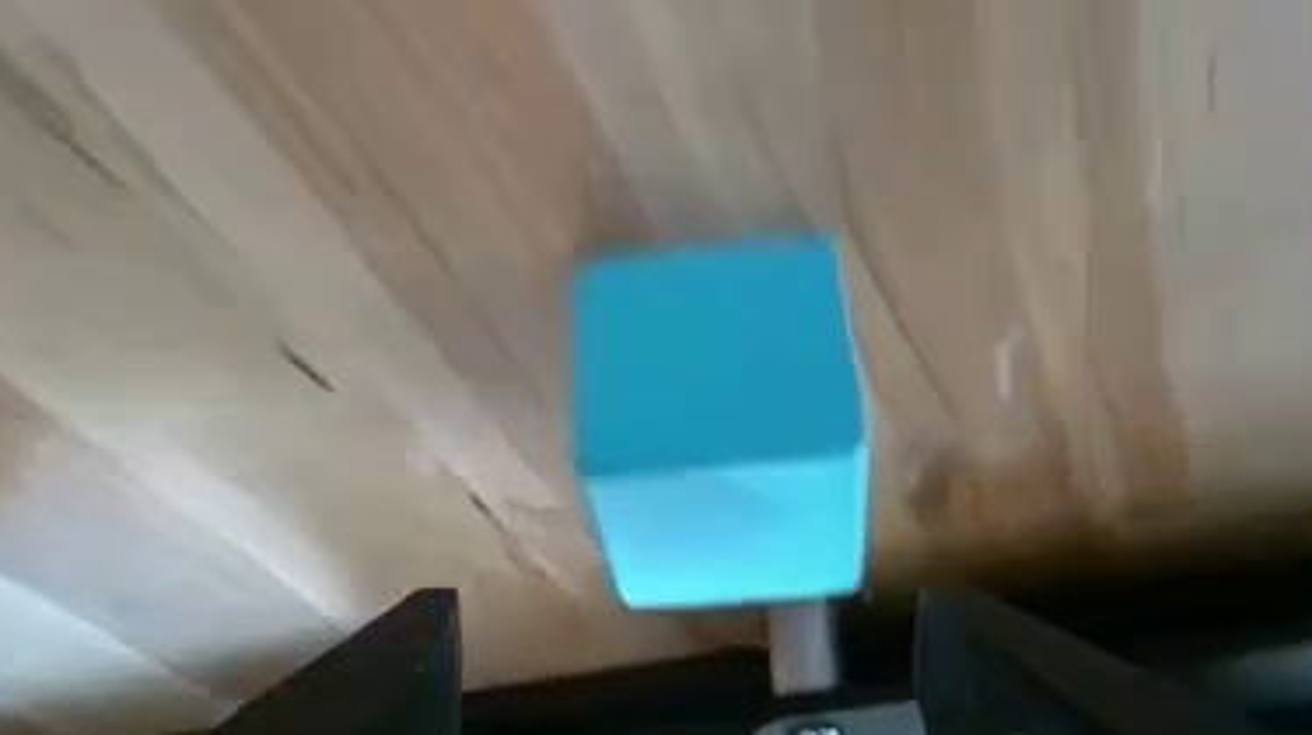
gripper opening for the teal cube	1.1 in
